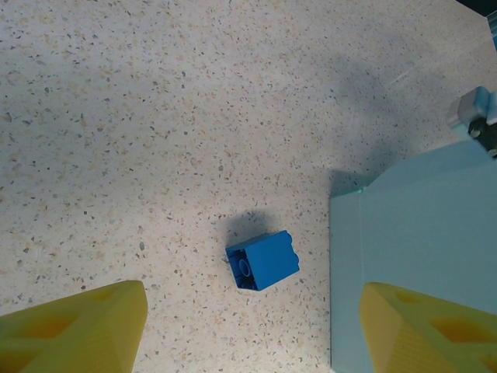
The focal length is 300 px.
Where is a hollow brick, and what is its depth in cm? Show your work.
Location: (263, 261)
Endpoints: (233, 272), (293, 252)
Apparent span = sqrt((293 - 233)^2 + (272 - 252)^2) = 63 px
Actual span ≈ 4.8 cm
Depth = focal length * actual span / apparent span = 300 * 4.8 / 63 = 22.9 cm
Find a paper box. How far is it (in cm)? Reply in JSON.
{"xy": [419, 248], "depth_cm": 20.4}
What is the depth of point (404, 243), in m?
0.215
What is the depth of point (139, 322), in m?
0.090
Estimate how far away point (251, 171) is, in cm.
26.0
